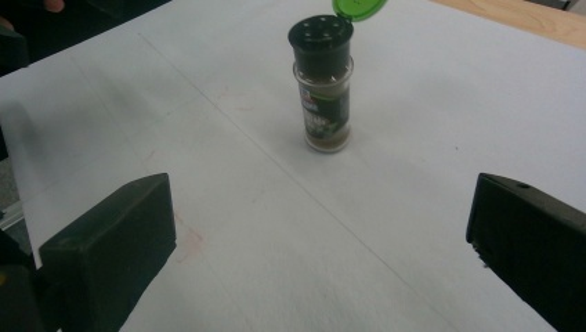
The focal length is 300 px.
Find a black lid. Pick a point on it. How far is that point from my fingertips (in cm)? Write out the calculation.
Where the fingertips would meet: pixel (316, 183), depth ≈ 11.2 cm
Black lid: pixel (319, 36), depth ≈ 18.1 cm
Ahead = object depth - fingertip depth = 18.1 - 11.2 = 6.9 cm
Right of the fingertips ≈ 0.8 cm
Down from the fingertips ≈ -8.4 cm
Straight-line distance = √(ahead² + right² + down²) = √(6.9² + 0.8² + (-8.4)²) = 10.9 cm
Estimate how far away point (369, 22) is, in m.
0.369
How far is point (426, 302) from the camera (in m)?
0.185
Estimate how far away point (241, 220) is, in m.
0.235
